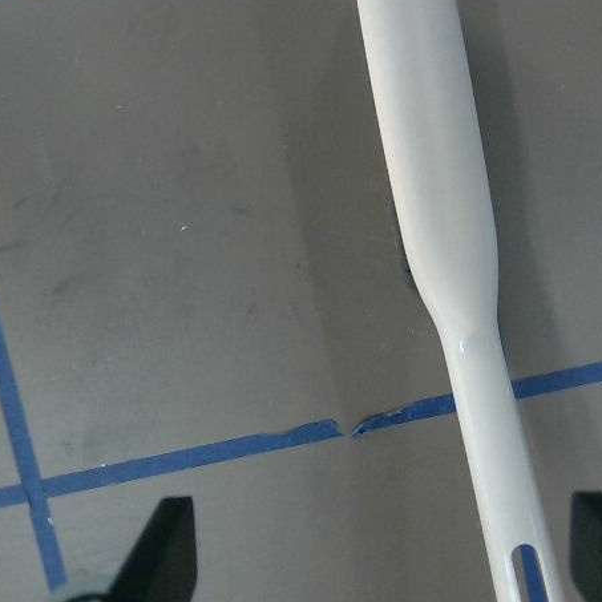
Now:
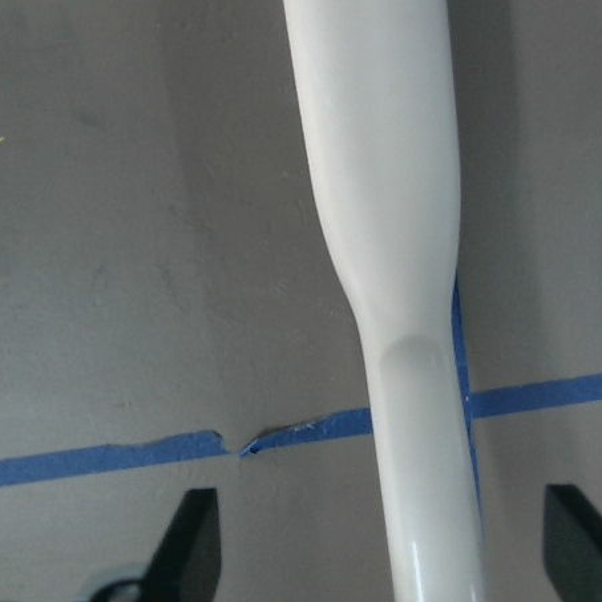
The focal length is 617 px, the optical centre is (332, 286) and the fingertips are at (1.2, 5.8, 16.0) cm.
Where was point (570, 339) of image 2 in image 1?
[578, 338]
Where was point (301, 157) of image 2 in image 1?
[384, 225]
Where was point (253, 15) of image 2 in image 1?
[346, 135]
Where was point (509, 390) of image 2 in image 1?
[538, 377]
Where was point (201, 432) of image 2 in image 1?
[323, 421]
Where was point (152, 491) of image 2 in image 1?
[289, 466]
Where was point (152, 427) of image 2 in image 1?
[288, 419]
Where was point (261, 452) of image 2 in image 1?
[365, 433]
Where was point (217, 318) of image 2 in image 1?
[331, 339]
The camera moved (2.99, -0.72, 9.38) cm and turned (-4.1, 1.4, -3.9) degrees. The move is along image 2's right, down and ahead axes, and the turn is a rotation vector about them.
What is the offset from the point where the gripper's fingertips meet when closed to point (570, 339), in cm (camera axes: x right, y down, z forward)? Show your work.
Match in image 1: (578, 338)
Lens distortion: small
Corrected for the turn = (578, 338) rotated by (4.1, -1.4, 3.9) degrees = (557, 309)
Parallax in y = 309 − 339 = -30 px
Pixels from centre = 309 − 286 = 23 px
Depth = (focal length × move down − pixels from centre × move ahead) / parallax = (617 × (-0.72) − 23 × 9.38) / (-30) = (-444.24 − 215.74) / (-30) = -659.98 / (-30) = 22.0 cm
Right of the camera = (x − centre x) × depth / focal length = (570 − 332) × 22.0 / 617 = 8.5 cm
Down from the camera = (y − centre y) × depth / focal length = (339 − 286) × 22.0 / 617 = 1.9 cm
Offset = (right, down, depth) − fingertips = (8.5, 1.9, 22.0) − (1.2, 5.8, 16.0) = (7.3, -3.9, 6.0) cm
Is that point where the fingertips would close? no
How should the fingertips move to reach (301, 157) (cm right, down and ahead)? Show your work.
Match in image 1: (384, 225)
Lens distortion: small
Corrected for the turn = (384, 225) rotated by (4.1, -1.4, 3.9) degrees = (375, 183)
Parallax in x = 375 − 301 = 74 px
Pixels from centre = 375 − 332 = 43 px
Depth = (focal length × move right − pixels from centre × move ahead) / parallax = (617 × 2.99 − 43 × 9.38) / 74 = (1844.83 − 403.34) / 74 = 1441.49 / 74 = 19.5 cm
Right of the camera = (x − centre x) × depth / focal length = (301 − 332) × 19.5 / 617 = -1.0 cm
Down from the camera = (y − centre y) × depth / focal length = (157 − 286) × 19.5 / 617 = -4.1 cm
Offset = (right, down, depth) − fingertips = (-1.0, -4.1, 19.5) − (1.2, 5.8, 16.0) = (-2.2, -9.9, 3.5) cm
Is that point where the fingertips would close? no
